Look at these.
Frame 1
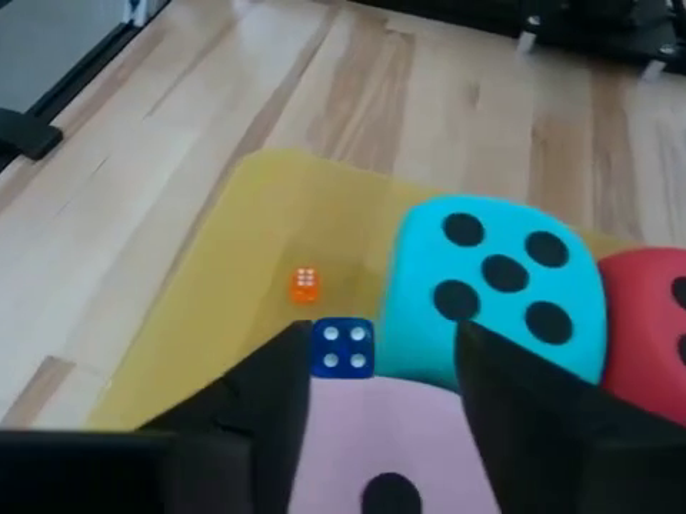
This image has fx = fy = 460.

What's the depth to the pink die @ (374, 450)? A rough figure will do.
0.13 m
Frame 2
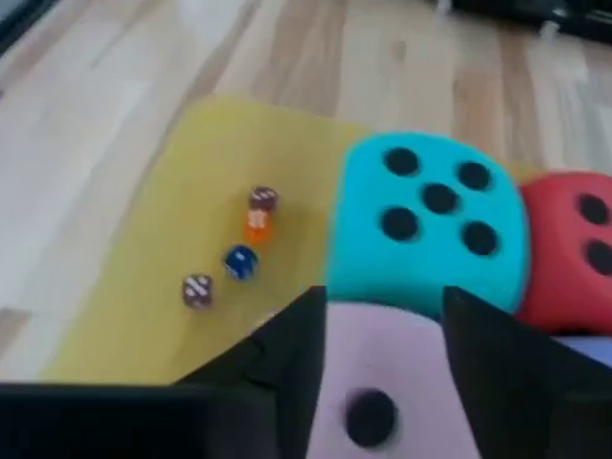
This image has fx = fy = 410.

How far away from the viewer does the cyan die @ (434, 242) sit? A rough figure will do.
0.16 m
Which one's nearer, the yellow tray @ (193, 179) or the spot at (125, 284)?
the spot at (125, 284)
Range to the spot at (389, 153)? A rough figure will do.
0.18 m
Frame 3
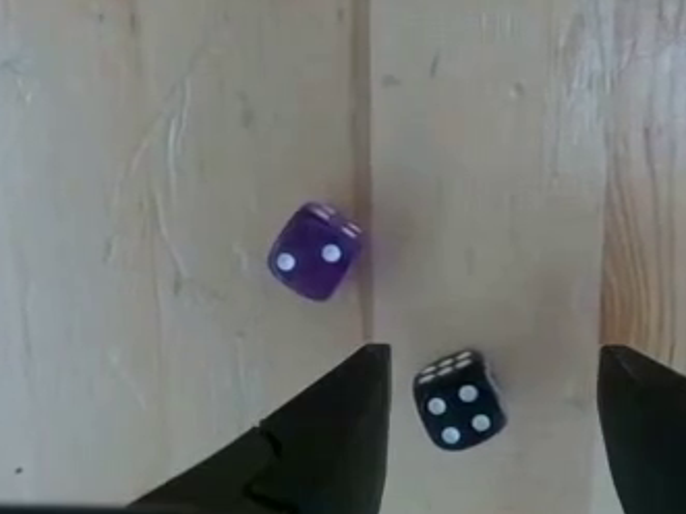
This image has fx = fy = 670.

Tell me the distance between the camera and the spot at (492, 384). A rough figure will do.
0.12 m
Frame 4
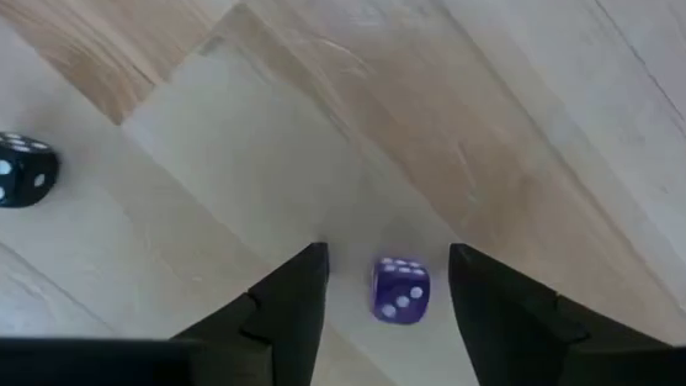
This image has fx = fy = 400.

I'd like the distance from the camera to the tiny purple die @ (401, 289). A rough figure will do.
0.10 m
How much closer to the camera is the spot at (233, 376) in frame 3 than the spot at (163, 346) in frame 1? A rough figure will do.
0.09 m
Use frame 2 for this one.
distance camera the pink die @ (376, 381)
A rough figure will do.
0.13 m
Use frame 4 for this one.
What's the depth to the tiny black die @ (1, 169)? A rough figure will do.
0.09 m
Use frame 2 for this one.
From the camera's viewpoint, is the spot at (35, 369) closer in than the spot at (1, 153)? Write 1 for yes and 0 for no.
1
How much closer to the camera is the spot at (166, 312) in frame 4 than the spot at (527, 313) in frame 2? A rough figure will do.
0.05 m
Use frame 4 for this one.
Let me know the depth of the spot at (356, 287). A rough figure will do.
0.11 m
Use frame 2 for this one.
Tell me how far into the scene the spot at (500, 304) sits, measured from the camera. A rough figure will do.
0.15 m
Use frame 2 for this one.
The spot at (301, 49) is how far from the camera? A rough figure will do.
0.34 m
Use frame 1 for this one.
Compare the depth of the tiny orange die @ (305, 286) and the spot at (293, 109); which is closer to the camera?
the tiny orange die @ (305, 286)
